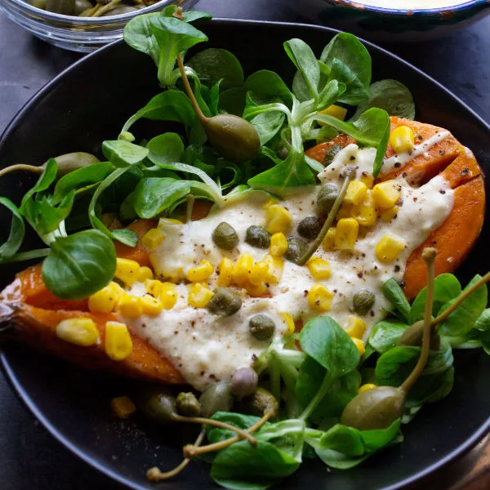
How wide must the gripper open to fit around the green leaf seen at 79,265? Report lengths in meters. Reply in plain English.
The breadth of the green leaf seen at 79,265 is about 0.022 metres.
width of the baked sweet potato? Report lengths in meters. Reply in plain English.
Measured across, the baked sweet potato comes to 0.052 metres.
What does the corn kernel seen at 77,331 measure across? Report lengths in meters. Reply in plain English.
Edge to edge, the corn kernel seen at 77,331 spans 0.007 metres.
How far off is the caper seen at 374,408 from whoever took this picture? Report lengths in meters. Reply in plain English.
The photo places the caper seen at 374,408 at a depth of 0.294 metres.
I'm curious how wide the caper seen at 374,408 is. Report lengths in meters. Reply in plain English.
Width-wise, the caper seen at 374,408 comes in at 0.011 metres.
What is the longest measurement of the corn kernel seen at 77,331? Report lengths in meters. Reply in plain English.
The actual length of the corn kernel seen at 77,331 is close to 0.012 metres.
